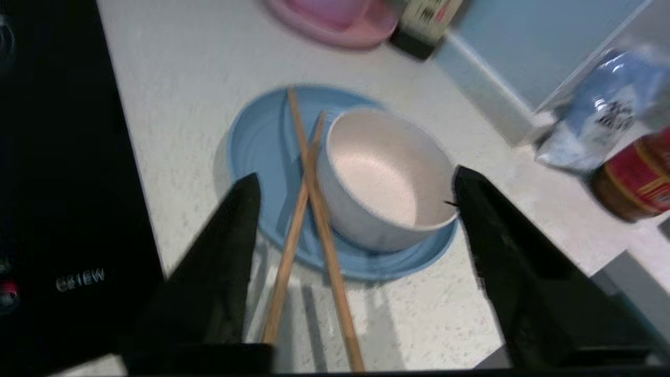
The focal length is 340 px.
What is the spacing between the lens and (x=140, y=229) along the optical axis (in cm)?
21.2

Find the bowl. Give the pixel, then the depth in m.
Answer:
[384, 180], 0.310 m

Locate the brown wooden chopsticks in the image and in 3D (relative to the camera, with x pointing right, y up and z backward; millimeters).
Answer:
(322,222), at (-8, -20, -239)

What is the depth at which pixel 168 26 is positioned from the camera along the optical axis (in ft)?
1.164

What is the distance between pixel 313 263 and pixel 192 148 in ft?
0.437

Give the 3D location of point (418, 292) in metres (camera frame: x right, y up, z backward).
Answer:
(0.065, -0.076, -0.262)

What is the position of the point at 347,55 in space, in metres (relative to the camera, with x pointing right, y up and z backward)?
(0.017, 0.184, -0.452)

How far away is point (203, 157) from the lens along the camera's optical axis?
0.267 meters

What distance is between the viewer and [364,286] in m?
0.250

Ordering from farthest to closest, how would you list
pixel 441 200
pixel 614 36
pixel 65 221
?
pixel 614 36 > pixel 441 200 > pixel 65 221

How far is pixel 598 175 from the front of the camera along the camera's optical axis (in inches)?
17.50

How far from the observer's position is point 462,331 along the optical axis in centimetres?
25.5

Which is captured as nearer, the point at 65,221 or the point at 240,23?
the point at 65,221

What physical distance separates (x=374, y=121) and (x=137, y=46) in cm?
23.5

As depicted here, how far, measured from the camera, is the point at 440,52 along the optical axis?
523 mm

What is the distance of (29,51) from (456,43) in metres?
0.495

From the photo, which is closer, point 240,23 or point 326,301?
point 326,301

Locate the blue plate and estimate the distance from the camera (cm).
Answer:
(261, 141), 28.8 cm

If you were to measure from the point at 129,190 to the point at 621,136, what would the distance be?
0.539 meters

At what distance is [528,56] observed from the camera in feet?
1.451
